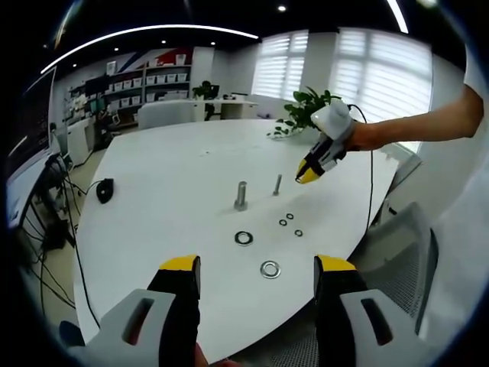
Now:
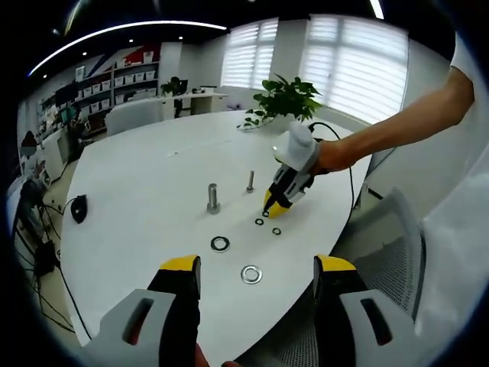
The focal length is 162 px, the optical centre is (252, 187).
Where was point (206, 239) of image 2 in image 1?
[231, 233]
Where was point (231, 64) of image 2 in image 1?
[263, 73]
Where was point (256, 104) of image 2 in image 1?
[286, 114]
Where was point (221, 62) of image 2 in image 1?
[253, 70]
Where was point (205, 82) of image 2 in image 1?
[236, 90]
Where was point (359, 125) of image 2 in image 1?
hidden
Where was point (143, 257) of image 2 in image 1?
[165, 241]
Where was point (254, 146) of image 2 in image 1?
[283, 154]
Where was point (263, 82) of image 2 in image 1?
[294, 93]
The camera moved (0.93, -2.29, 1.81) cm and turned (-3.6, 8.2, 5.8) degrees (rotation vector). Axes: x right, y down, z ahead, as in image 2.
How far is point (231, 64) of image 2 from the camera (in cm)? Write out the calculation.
In image 1: (263, 73)
Lens distortion: too large to triangulate
Estimated depth ≈ 344.1 cm
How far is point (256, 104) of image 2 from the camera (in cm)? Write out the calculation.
In image 1: (286, 114)
Lens distortion: too large to triangulate
Estimated depth ≈ 338.4 cm
